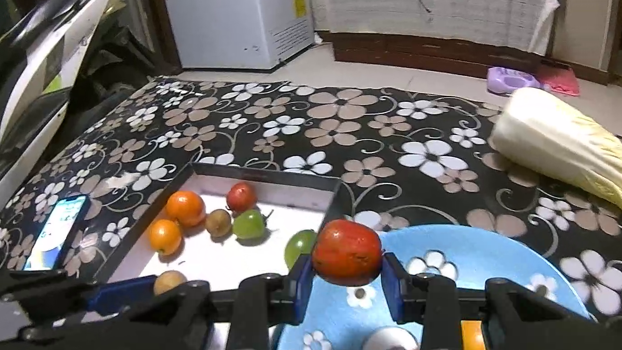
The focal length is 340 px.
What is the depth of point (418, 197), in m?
0.325
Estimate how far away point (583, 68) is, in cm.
156.8
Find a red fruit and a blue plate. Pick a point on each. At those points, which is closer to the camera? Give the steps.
Red fruit: at (348, 251), depth ~ 13.5 cm
Blue plate: at (343, 316), depth ~ 22.3 cm
Compare the depths: 13.5 < 22.3
Closer to the camera: red fruit
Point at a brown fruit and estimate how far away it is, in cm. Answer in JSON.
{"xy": [217, 222], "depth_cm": 29.0}
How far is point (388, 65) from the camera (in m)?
1.787
